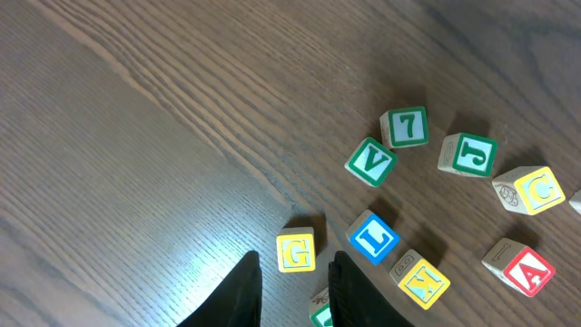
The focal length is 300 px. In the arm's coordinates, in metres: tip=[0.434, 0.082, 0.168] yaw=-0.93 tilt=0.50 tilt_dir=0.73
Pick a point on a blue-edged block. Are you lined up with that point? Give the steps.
Blue-edged block: at (374, 239)
Going straight down, the gripper lands at: (300, 209)
Error right in the image ~ 0.060 m
Error up in the image ~ -0.020 m
Image right, in the arm's axes = (cos(yaw), sin(yaw)) = (cos(-0.93), sin(-0.93)) = (0.598, -0.802)
Image up, in the arm's axes = (-sin(yaw), cos(yaw)) = (0.802, 0.598)
Move = error right * image right + error up * image up = 0.060 * (0.598, -0.802) + (-0.020) * (0.802, 0.598) = (0.020, -0.060) m
New position = tip + move = (0.434, 0.082) + (0.020, -0.060) = (0.454, 0.022) m
Distance to move = sqrt(0.020**2 + (-0.060)**2) = 0.063 m
Lined up (within 0.02 m)? 0.063 >= 0.02, so no
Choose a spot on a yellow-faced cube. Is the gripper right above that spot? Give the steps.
Yellow-faced cube: at (295, 239)
Going straight down, the gripper lands at: (300, 209)
Error right in the image ~ -0.003 m
Error up in the image ~ -0.021 m
Image right, in the arm's axes = (cos(yaw), sin(yaw)) = (cos(-0.93), sin(-0.93)) = (0.598, -0.802)
Image up, in the arm's axes = (-sin(yaw), cos(yaw)) = (0.802, 0.598)
Move = error right * image right + error up * image up = -0.003 * (0.598, -0.802) + (-0.021) * (0.802, 0.598) = (-0.019, -0.010) m
New position = tip + move = (0.434, 0.082) + (-0.019, -0.010) = (0.415, 0.072) m
Distance to move = sqrt((-0.019)**2 + (-0.010)**2) = 0.021 m
Lined up (within 0.02 m)? 0.021 >= 0.02, so no
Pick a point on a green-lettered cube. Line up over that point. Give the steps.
Green-lettered cube: at (372, 162)
Going straight down, the gripper lands at: (300, 209)
Error right in the image ~ 0.058 m
Error up in the image ~ 0.041 m
Image right, in the arm's axes = (cos(yaw), sin(yaw)) = (cos(-0.93), sin(-0.93)) = (0.598, -0.802)
Image up, in the arm's axes = (-sin(yaw), cos(yaw)) = (0.802, 0.598)
Move = error right * image right + error up * image up = 0.058 * (0.598, -0.802) + 0.041 * (0.802, 0.598) = (0.068, -0.022) m
New position = tip + move = (0.434, 0.082) + (0.068, -0.022) = (0.502, 0.060) m
Distance to move = sqrt(0.068**2 + (-0.022)**2) = 0.071 m
Lined up already (within 0.02 m)? 0.071 >= 0.02, so no
